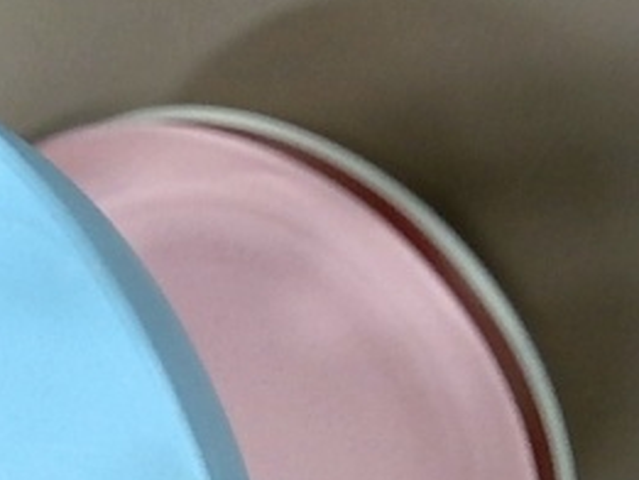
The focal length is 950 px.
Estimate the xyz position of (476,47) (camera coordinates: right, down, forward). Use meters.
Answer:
(0.037, -0.046, 0.229)

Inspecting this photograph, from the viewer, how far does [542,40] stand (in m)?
0.220

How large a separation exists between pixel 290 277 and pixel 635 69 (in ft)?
0.312

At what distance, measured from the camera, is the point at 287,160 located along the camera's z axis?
0.232m

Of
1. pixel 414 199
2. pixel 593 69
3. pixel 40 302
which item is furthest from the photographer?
pixel 414 199

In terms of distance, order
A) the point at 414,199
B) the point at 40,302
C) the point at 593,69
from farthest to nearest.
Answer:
the point at 414,199, the point at 593,69, the point at 40,302

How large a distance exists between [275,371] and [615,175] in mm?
99

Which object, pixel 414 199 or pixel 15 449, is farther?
pixel 414 199

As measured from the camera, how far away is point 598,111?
0.218 metres

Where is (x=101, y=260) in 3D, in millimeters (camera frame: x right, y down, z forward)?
(-31, 3, 137)

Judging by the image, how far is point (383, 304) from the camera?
0.229 m

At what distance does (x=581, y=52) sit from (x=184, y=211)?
0.106 metres

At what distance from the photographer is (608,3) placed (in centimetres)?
21.2

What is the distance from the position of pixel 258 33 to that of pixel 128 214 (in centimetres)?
5.9

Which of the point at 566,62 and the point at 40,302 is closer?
the point at 40,302

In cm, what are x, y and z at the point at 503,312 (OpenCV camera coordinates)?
(4.4, 1.8, 22.7)

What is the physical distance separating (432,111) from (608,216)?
50 mm

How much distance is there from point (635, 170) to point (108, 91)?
15.4cm

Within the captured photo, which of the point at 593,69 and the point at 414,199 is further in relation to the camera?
the point at 414,199

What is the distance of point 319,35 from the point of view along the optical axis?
24.8cm

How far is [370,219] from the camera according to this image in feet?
0.738

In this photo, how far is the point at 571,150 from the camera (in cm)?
22.3

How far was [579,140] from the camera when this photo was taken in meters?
0.221
